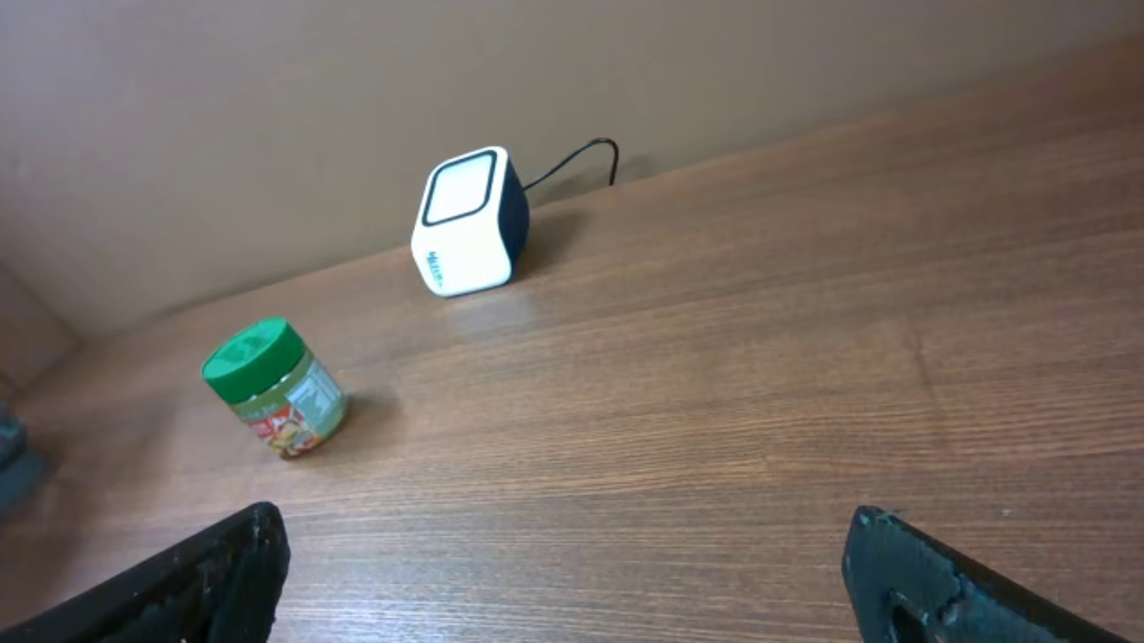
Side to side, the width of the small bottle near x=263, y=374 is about 61 millimeters.
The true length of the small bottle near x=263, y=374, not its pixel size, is 97 millimeters.
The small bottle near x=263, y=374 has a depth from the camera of 386 millimeters.
